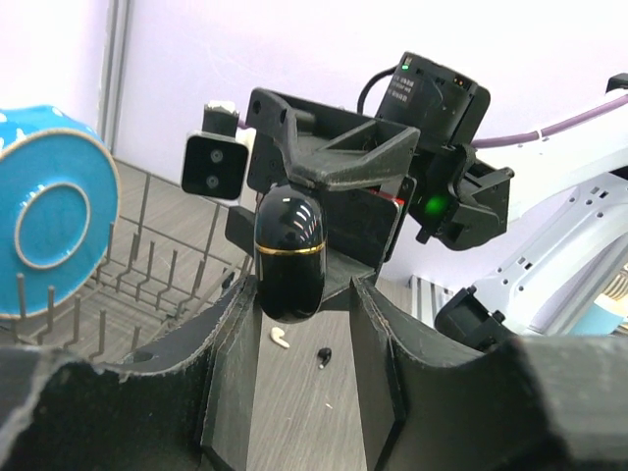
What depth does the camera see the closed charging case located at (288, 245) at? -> 114 mm.
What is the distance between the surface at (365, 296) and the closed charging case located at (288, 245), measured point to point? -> 28 mm.
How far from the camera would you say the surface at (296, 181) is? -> 128 mm.
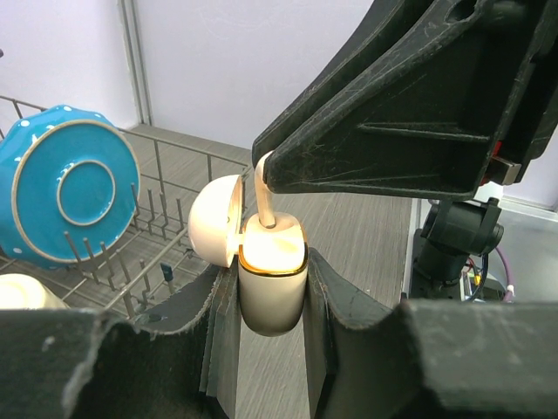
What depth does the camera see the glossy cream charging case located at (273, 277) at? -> 102 mm.
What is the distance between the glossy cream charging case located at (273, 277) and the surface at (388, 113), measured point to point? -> 68 mm.
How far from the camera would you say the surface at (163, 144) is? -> 807 mm.
